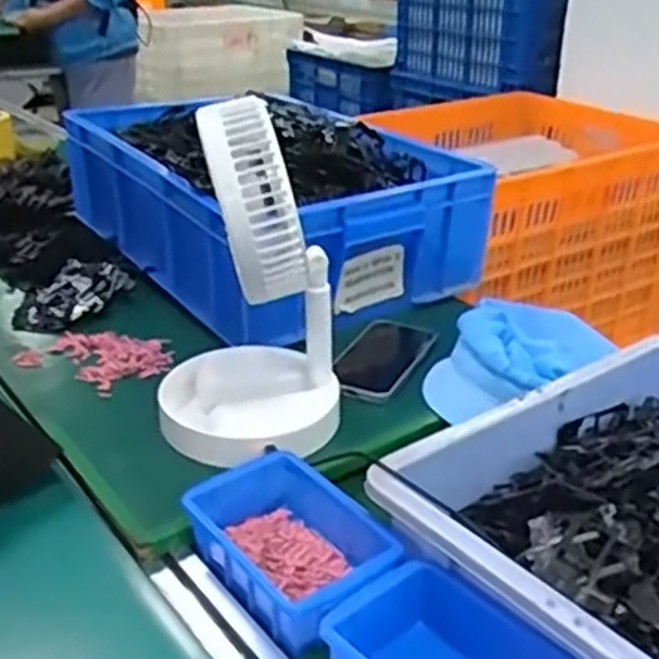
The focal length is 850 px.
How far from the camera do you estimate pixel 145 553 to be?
61.1cm

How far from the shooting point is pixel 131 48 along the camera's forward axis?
2.154m

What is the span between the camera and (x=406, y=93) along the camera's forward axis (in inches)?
74.68

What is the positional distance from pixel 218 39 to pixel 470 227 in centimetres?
177.8

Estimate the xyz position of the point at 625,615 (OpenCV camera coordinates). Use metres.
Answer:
(0.177, 0.171, 0.516)

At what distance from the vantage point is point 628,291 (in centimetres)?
150.1

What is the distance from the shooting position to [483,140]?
1.658 m

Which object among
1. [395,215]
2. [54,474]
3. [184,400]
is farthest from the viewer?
[395,215]

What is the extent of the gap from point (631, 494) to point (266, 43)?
230.3 cm

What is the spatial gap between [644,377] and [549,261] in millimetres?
647

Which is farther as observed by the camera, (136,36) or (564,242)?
(136,36)

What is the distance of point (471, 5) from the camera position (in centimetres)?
168.4

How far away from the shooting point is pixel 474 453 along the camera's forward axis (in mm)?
654

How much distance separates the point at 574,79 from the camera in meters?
1.618

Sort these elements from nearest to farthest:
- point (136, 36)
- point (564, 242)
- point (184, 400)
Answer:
1. point (184, 400)
2. point (564, 242)
3. point (136, 36)

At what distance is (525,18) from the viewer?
162.1cm

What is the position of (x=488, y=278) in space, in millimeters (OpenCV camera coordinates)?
(240, -78, 1286)

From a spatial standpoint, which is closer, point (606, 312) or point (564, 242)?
point (564, 242)

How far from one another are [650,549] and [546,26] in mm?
1278

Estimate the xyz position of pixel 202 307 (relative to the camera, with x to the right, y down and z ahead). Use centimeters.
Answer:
(-13.7, -2.3, 91.3)

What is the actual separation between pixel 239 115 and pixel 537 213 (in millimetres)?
773

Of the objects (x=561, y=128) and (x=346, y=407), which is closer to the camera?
(x=346, y=407)

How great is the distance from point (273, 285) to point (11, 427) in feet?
0.740
